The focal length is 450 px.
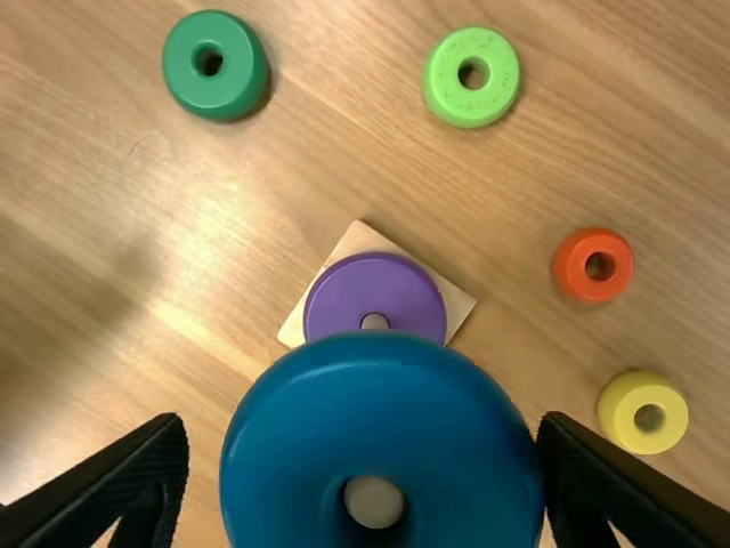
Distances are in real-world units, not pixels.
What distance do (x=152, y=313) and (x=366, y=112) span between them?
7.14 inches

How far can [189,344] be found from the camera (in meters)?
0.280

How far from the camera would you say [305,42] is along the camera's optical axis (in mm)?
255

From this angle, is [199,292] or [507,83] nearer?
[507,83]

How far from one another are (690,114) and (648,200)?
0.173ft

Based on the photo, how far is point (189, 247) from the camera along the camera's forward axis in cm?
27.3

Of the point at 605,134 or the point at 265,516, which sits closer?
the point at 265,516

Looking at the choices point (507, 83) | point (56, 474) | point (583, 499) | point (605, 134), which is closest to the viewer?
point (583, 499)

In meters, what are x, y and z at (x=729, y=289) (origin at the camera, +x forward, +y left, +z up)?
(0.264, -0.224, -0.008)

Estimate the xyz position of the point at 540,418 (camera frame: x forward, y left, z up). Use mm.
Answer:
(278, -115, -90)

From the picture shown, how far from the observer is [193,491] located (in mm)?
293

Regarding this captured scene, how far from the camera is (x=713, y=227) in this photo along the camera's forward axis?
0.259 m

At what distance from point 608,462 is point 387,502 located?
0.132 ft

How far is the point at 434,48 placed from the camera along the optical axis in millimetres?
240

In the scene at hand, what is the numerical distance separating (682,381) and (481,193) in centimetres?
17.2

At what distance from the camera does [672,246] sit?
0.262 m

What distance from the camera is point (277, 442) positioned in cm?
8.3

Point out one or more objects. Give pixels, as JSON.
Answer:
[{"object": "dark blue ring", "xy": [382, 428]}, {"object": "purple ring", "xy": [376, 280]}]
